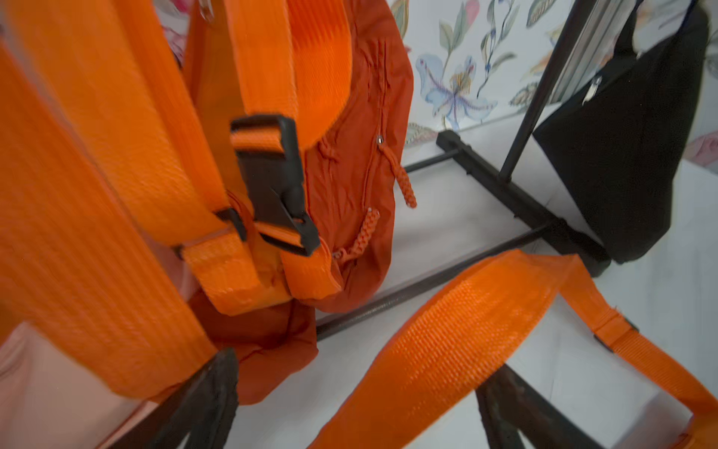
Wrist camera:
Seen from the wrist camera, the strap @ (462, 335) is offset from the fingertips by 0.033 meters to the right.
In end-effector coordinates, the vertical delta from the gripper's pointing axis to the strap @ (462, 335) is 0.022 meters up.
